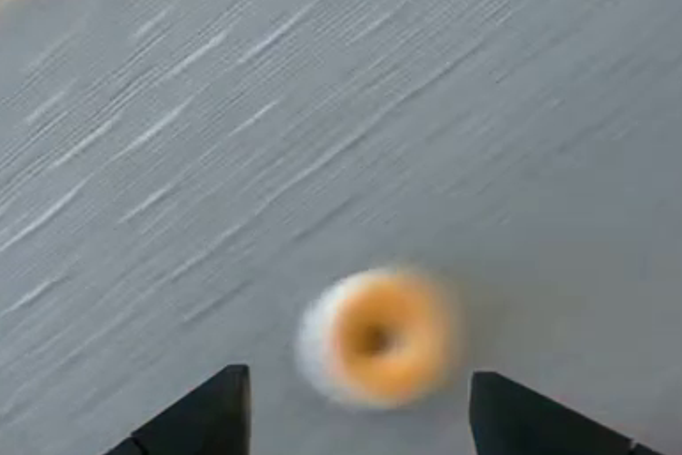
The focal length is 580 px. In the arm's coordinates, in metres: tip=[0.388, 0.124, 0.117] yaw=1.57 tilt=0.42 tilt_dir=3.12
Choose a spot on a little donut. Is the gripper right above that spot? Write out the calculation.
Little donut: pixel (376, 330)
Where the gripper would land: (340, 362)
Offset right in the picture ≈ 0.015 m
Offset up in the picture ≈ 0.013 m
Picture right, in the arm's axes = (cos(yaw), sin(yaw)) = (cos(1.57), sin(1.57)) = (0.001, 1.000)
Picture up, in the arm's axes = (-sin(yaw), cos(yaw)) = (-1.000, 0.001)
Move = offset right × picture right + offset up × picture up = 0.015 × (0.001, 1.000) + 0.013 × (-1.000, 0.001) = (-0.013, 0.015) m
Target = tip + move = (0.388, 0.124) + (-0.013, 0.015) = (0.375, 0.139) m
Length of the move = √((-0.013)² + 0.015²) = 0.01985 m
Lined up (within 0.02 m)? 0.01985 < 0.02, so yes
